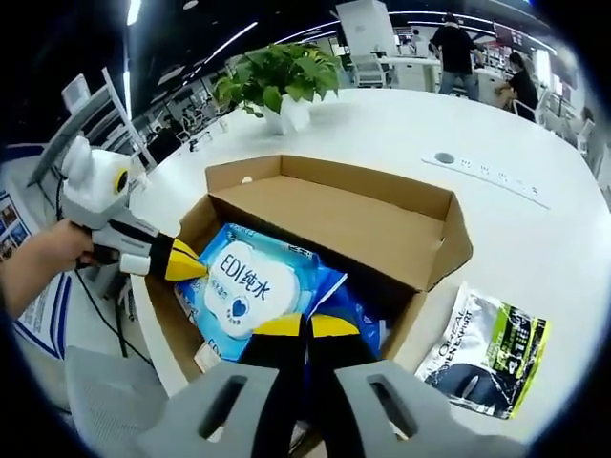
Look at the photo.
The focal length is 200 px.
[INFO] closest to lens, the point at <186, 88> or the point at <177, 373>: The point at <177, 373>
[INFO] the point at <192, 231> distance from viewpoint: 26.4 cm
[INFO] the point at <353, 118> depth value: 53.1 cm
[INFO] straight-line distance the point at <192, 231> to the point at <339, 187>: 23.0 cm
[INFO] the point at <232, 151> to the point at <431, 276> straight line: 70.0 cm
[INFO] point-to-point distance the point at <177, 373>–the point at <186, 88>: 693.4 cm
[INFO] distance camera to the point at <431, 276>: 11.4 cm
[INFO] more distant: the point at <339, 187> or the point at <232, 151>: The point at <232, 151>
